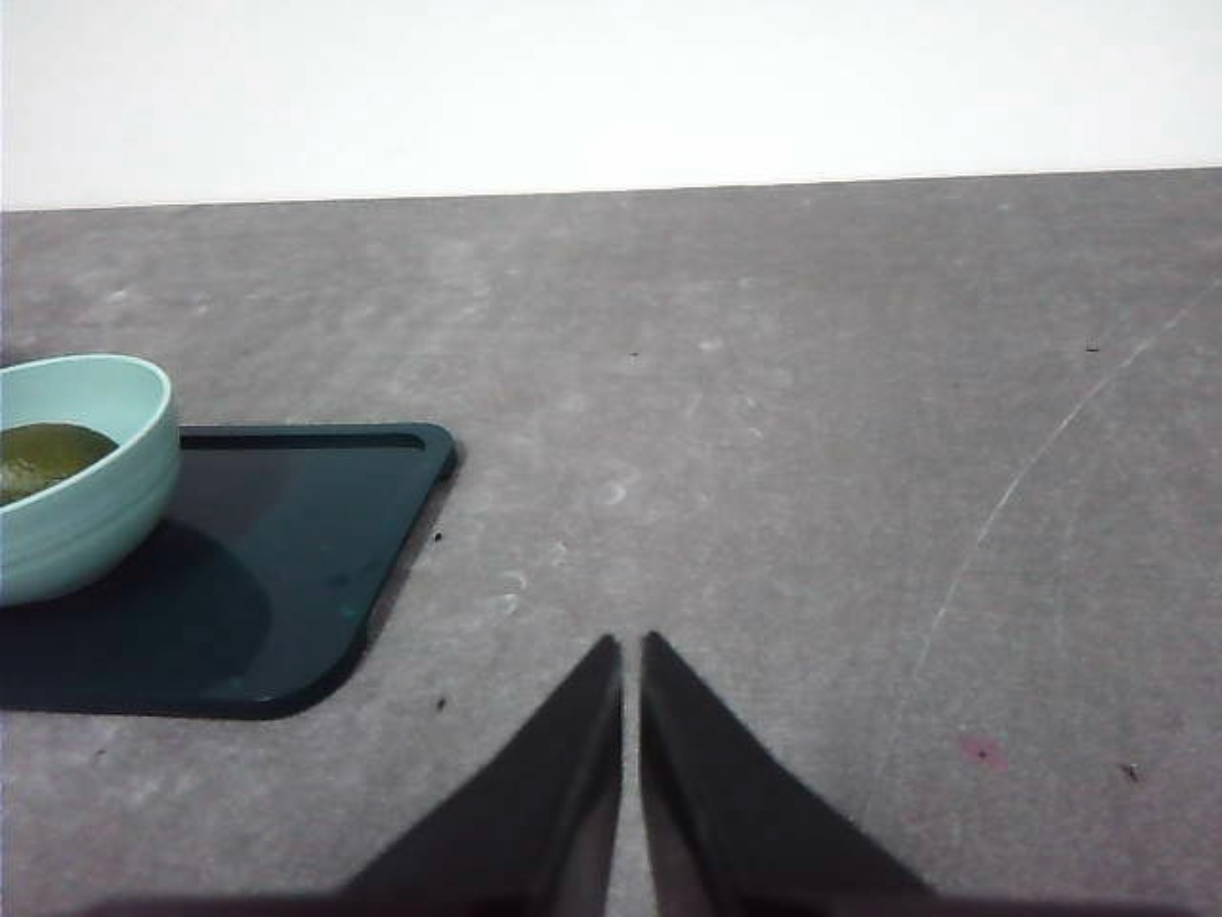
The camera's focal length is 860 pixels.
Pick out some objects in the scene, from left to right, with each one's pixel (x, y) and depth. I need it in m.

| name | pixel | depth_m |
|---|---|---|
| green avocado | [33, 457] | 0.305 |
| light green bowl | [58, 539] | 0.284 |
| black tray | [258, 585] | 0.314 |

